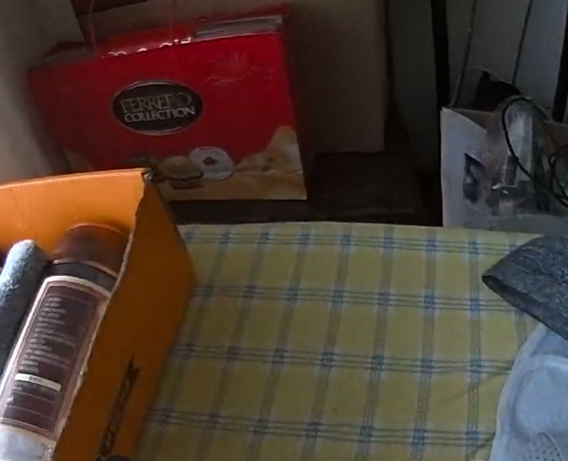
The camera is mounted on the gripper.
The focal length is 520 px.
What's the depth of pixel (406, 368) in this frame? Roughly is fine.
around 28 cm
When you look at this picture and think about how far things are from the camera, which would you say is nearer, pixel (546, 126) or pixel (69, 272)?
pixel (69, 272)
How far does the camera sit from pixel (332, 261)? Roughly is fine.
around 35 cm
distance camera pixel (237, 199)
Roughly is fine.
around 69 cm
